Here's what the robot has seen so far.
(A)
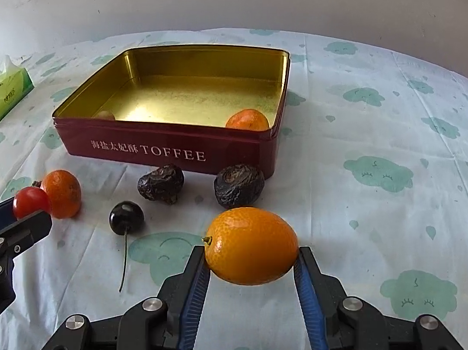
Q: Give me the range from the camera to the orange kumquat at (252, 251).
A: 101 millimeters
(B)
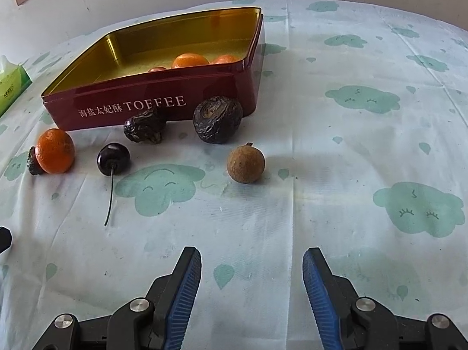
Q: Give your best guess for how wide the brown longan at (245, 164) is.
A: 24 millimeters
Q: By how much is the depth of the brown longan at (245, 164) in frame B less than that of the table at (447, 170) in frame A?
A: 78 millimeters
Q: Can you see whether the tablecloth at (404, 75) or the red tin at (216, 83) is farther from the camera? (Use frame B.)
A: the tablecloth
